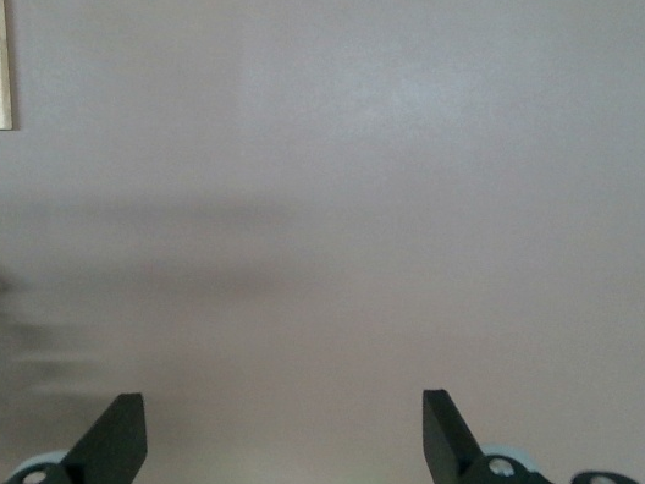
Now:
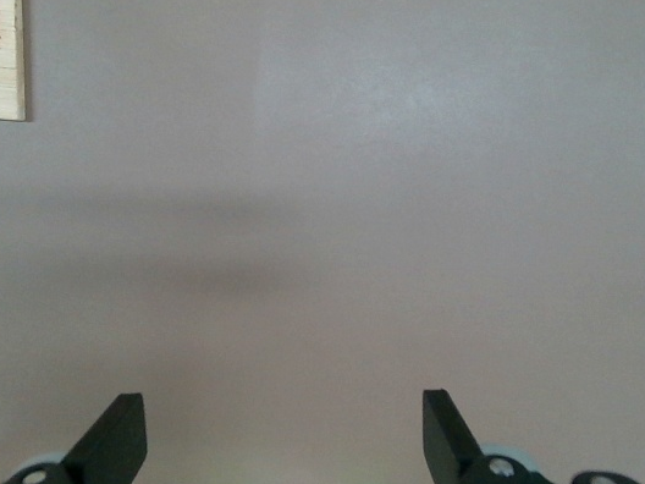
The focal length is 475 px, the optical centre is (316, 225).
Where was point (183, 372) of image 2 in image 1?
[178, 374]
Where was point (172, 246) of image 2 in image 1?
[163, 249]
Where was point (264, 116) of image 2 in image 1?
[249, 117]
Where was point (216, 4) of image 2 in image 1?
[197, 7]
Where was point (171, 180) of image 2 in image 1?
[159, 184]
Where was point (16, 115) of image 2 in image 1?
[3, 124]
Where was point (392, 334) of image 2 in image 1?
[385, 331]
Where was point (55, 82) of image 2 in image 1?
[40, 90]
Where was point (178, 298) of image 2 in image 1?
[170, 301]
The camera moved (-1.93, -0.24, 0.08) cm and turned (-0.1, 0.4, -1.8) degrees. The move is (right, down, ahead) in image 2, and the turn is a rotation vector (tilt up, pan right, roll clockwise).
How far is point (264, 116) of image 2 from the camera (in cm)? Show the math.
In image 1: (249, 117)
Lens distortion: small
Without the rotation = (249, 117) rotated by (0.1, -0.4, 1.8) degrees = (249, 114)
Parallax in x = 249 - 264 = -15 px
Pixels from centre = 249 - 316 = -67 px
Depth = (focal length · move right - pixels from centre · move ahead) / parallax = (475 · (-1.93) - (-67) · 0.08) / (-15) = (-916.75 - (-5.36)) / (-15) = -911.39 / (-15) = 60.8 cm
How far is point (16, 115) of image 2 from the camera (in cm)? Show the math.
In image 1: (3, 124)
Lens distortion: small
Without the rotation = (3, 124) rotated by (0.1, -0.4, 1.8) degrees = (1, 113)
Parallax in x = 1 - 16 = -15 px
Pixels from centre = 1 - 316 = -315 px
Depth = (focal length · move right - pixels from centre · move ahead) / parallax = (475 · (-1.93) - (-315) · 0.08) / (-15) = (-916.75 - (-25.2)) / (-15) = -891.55 / (-15) = 59.4 cm
